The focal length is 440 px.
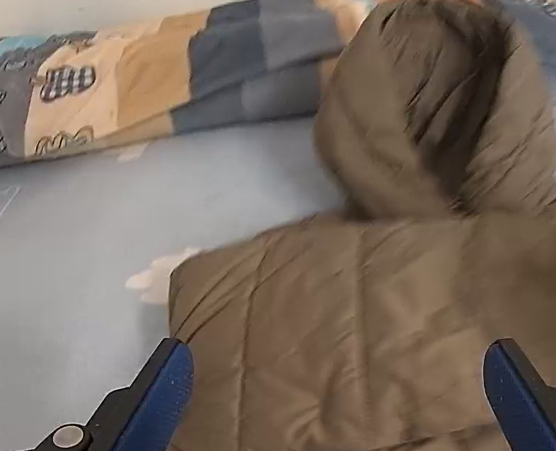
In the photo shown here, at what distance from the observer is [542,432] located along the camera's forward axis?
69mm

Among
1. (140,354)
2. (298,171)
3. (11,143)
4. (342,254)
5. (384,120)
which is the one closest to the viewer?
(342,254)

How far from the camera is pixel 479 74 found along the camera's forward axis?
0.46m

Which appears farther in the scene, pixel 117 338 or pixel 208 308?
pixel 117 338

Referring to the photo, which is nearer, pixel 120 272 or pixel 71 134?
pixel 120 272

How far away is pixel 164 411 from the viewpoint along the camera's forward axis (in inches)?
3.77

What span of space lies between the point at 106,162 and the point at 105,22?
1.879 feet

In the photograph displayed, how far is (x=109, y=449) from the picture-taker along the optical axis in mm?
73

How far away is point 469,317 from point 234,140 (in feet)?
1.47

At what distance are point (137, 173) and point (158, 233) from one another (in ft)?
0.48

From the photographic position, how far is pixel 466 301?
25.1 cm

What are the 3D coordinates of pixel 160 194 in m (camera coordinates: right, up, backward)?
(-0.148, 0.039, -0.542)

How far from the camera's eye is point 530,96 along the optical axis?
39.1cm

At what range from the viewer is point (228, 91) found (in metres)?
0.61

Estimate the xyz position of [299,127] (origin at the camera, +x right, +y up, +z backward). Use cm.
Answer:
(2.9, 13.8, -61.6)

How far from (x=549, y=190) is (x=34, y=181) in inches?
27.75

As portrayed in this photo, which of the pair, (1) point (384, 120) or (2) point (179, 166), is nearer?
(1) point (384, 120)

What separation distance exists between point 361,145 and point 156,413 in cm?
34.6

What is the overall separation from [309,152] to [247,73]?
0.491 feet

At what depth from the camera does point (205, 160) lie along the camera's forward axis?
0.58 metres

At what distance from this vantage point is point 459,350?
0.737ft

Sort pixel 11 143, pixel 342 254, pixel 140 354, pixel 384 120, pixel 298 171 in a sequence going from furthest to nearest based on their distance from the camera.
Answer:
pixel 11 143, pixel 298 171, pixel 384 120, pixel 140 354, pixel 342 254

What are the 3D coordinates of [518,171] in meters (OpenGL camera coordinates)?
(0.227, 0.052, -0.376)
